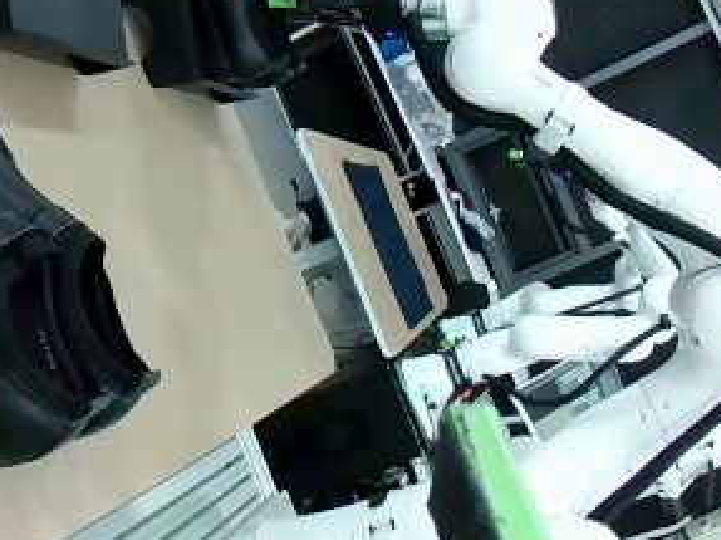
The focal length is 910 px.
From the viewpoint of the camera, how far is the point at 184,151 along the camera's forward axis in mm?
1084

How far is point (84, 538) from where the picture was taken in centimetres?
82.8

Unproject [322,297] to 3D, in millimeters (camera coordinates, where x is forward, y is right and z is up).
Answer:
(2366, -96, -72)

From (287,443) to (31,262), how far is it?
1.848 metres

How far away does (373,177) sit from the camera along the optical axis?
109.70 inches

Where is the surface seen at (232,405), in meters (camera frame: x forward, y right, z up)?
(0.924, -0.129, -0.140)

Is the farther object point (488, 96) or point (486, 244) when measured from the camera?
point (486, 244)

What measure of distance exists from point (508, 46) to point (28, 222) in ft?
2.094

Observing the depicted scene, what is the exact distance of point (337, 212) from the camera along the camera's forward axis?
2220 millimetres

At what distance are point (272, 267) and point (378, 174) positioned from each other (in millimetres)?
1689

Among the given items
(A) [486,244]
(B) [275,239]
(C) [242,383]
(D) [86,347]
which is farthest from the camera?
(A) [486,244]

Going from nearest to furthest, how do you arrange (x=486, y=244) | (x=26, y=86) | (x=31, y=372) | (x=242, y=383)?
(x=31, y=372), (x=26, y=86), (x=242, y=383), (x=486, y=244)

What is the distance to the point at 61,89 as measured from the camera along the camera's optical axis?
83.4 centimetres

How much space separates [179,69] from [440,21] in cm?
31.9

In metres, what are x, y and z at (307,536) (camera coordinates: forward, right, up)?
(1.124, -0.059, -0.338)

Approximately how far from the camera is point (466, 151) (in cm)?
492.3

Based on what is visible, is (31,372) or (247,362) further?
(247,362)

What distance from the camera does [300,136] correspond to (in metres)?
2.207

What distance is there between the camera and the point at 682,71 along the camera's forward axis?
15.564 feet

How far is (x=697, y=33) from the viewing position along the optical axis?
4675 millimetres

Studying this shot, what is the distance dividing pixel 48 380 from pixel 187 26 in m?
0.663

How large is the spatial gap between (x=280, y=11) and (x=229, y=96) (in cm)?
18.9

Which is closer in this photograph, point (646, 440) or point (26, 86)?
point (26, 86)
